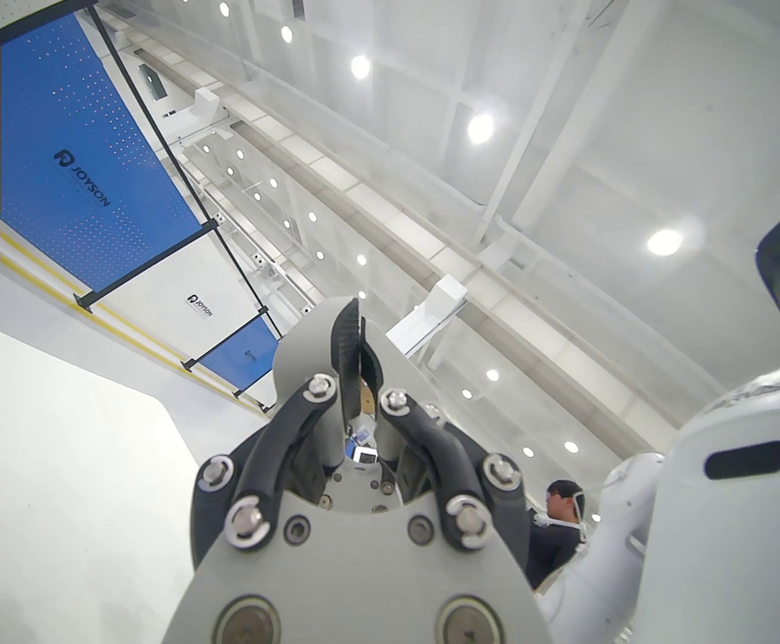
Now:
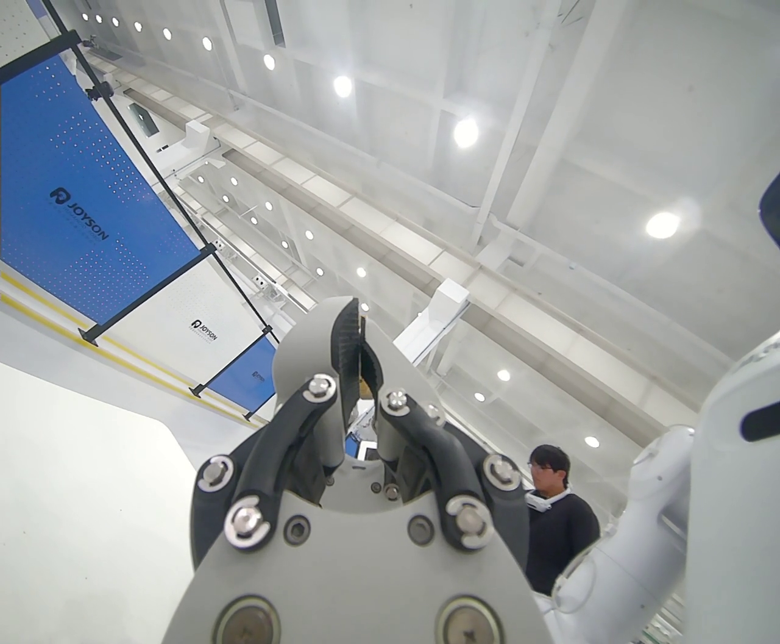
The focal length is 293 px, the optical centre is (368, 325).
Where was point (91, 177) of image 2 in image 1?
[96, 141]
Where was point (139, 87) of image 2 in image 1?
[150, 48]
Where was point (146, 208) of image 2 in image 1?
[150, 178]
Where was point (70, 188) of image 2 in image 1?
[75, 151]
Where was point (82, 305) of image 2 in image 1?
[79, 270]
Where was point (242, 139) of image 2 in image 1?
[252, 112]
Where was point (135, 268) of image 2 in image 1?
[135, 237]
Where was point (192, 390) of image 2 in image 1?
[184, 364]
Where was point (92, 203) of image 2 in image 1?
[96, 168]
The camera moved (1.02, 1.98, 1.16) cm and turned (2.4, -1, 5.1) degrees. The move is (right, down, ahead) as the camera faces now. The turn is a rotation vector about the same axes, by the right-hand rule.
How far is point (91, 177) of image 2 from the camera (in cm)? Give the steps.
In image 1: (96, 141)
Lens distortion: too large to triangulate
Estimated depth ≈ 140.7 cm
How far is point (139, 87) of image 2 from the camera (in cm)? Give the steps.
In image 1: (150, 48)
Lens distortion: too large to triangulate
Estimated depth ≈ 727.3 cm
